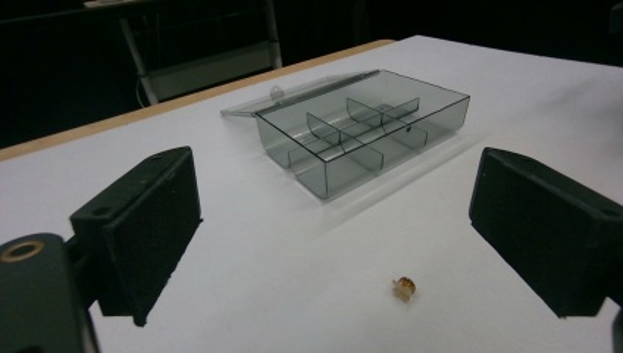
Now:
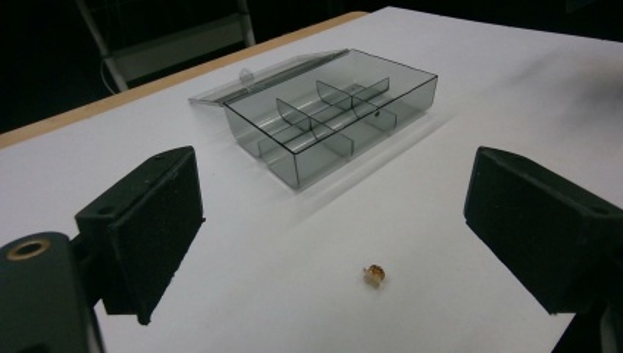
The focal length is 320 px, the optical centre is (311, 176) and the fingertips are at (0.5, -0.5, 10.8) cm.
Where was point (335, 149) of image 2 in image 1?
[364, 163]
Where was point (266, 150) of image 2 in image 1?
[296, 160]
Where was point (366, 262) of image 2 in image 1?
[396, 274]
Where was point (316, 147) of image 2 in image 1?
[345, 159]
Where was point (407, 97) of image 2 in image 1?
[438, 116]
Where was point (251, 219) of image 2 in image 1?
[277, 227]
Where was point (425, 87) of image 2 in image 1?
[456, 107]
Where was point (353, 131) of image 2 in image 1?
[382, 146]
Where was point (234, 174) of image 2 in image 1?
[261, 182]
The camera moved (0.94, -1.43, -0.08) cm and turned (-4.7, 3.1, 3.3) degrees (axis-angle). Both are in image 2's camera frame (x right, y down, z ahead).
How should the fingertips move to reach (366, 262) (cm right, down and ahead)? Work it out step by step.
In image 1: (396, 274)
Lens distortion: small
Without the rotation = (396, 274) rotated by (4.7, -3.1, -3.3) degrees = (381, 241)
Disparity in y = 241 - 262 = -21 px
Pixels from centre = 241 - 176 = 65 px
Depth = (focal length · move down - pixels from centre · move ahead) / disparity = (320 · (-1.43) - 65 · (-0.08)) / (-21) = (-457.6 - (-5.2)) / (-21) = -452.4 / (-21) = 21.5 cm
Right of the camera = (x - centre x) · depth / focal length = (366 - 311) · 21.5 / 320 = 3.7 cm
Down from the camera = (y - centre y) · depth / focal length = (262 - 176) · 21.5 / 320 = 5.8 cm
Offset = (right, down, depth) - fingertips = (3.7, 5.8, 21.5) - (0.5, -0.5, 10.8) = (3.2, 6.3, 10.7) cm
If I closed now, would that point be between the fingertips? no
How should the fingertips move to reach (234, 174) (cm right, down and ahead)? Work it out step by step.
In image 1: (261, 182)
Lens distortion: small
Without the rotation = (261, 182) rotated by (4.7, -3.1, -3.3) degrees = (243, 159)
Disparity in y = 159 - 174 = -15 px
Pixels from centre = 159 - 176 = -17 px
Depth = (focal length · move down - pixels from centre · move ahead) / disparity = (320 · (-1.43) - (-17) · (-0.08)) / (-15) = (-457.6 - 1.36) / (-15) = -458.96 / (-15) = 30.6 cm
Right of the camera = (x - centre x) · depth / focal length = (234 - 311) · 30.6 / 320 = -7.4 cm
Down from the camera = (y - centre y) · depth / focal length = (174 - 176) · 30.6 / 320 = -0.2 cm
Offset = (right, down, depth) - fingertips = (-7.4, -0.2, 30.6) - (0.5, -0.5, 10.8) = (-7.9, 0.3, 19.8) cm
If I closed now, would that point be between the fingertips? no
